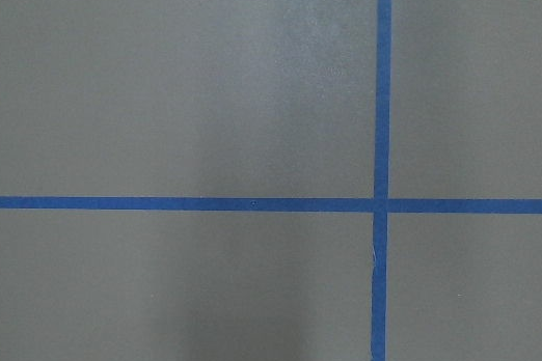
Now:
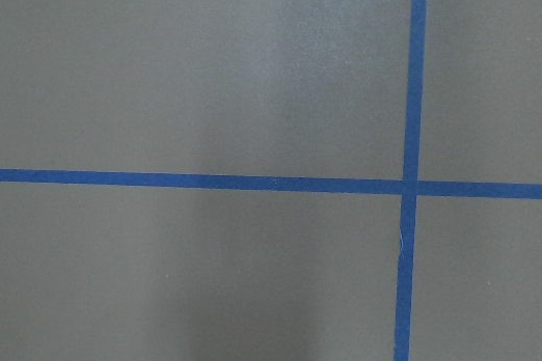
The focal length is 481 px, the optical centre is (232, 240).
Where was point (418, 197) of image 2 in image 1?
[389, 214]
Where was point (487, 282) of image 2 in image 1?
[457, 294]
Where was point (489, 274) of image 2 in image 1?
[459, 286]
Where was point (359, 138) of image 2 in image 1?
[332, 159]
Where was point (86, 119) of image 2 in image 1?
[72, 147]
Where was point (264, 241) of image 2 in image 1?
[244, 259]
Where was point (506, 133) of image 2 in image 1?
[470, 151]
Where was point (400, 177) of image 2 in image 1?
[371, 196]
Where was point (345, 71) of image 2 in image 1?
[317, 96]
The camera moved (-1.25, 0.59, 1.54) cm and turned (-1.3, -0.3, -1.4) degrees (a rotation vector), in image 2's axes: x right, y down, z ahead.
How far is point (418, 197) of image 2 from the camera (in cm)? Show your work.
Same point in image 1: (389, 214)
Lens distortion: small
With the camera's turn undone = (389, 214) rotated by (1.3, 0.3, 1.4) degrees = (393, 207)
Shift in x = 393 - 418 = -25 px
Pixels from centre = 393 - 232 = 161 px
Depth = (focal length · move right - pixels from centre · move ahead) / shift = (481 · (-1.25) - 161 · 1.54) / (-25) = (-601.25 - 247.94) / (-25) = -849.19 / (-25) = 34.0 cm
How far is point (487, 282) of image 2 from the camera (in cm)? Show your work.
Same point in image 1: (457, 294)
Lens distortion: small
With the camera's turn undone = (457, 294) rotated by (1.3, 0.3, 1.4) degrees = (458, 289)
Shift in x = 458 - 487 = -29 px
Pixels from centre = 458 - 232 = 226 px
Depth = (focal length · move right - pixels from centre · move ahead) / shift = (481 · (-1.25) - 226 · 1.54) / (-29) = (-601.25 - 348.04) / (-29) = -949.29 / (-29) = 32.7 cm
